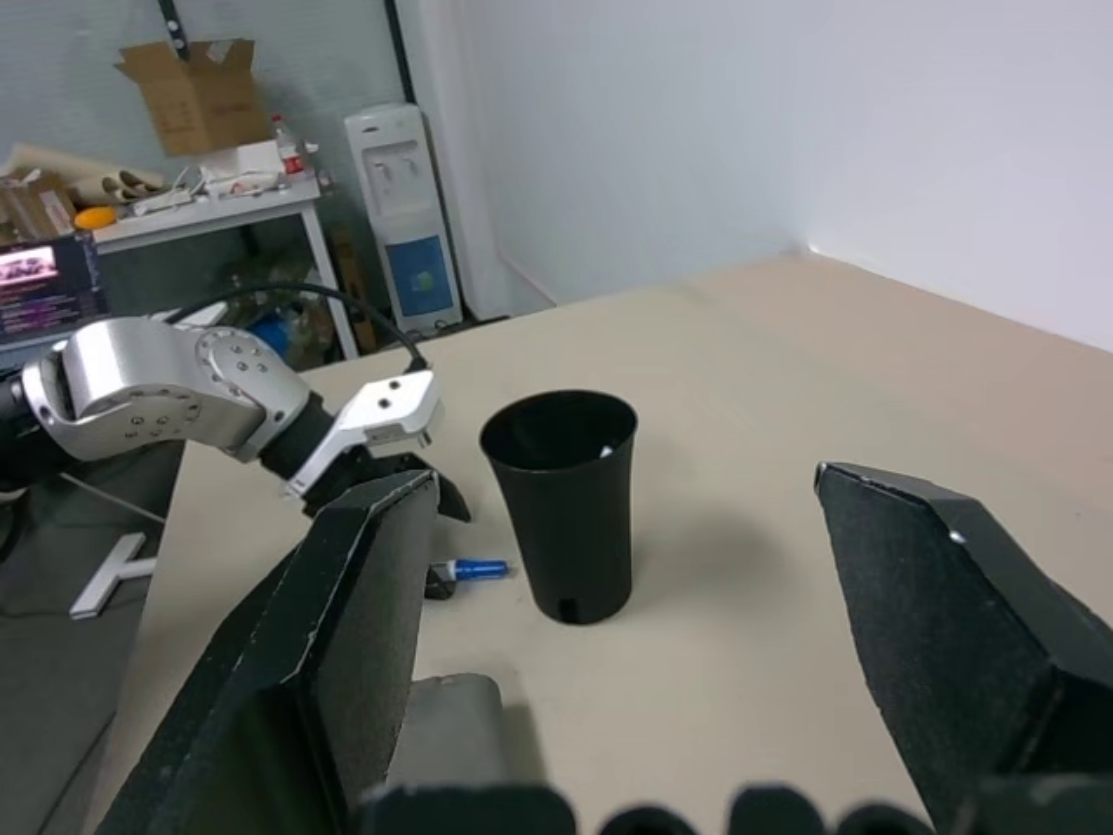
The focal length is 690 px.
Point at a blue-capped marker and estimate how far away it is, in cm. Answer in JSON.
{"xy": [458, 569], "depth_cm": 41.3}
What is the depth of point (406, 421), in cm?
37.8
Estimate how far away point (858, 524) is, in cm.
9.2
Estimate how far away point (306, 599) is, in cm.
6.5
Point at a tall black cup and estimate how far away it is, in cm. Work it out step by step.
Position in the image: (559, 447)
Endpoints: (558, 392), (558, 620)
Size in the image = 620 - 392 = 228 px
Actual size ≈ 12.3 cm
Depth = focal length * actual size / size in the image = 690 * 12.3 / 228 = 37.2 cm
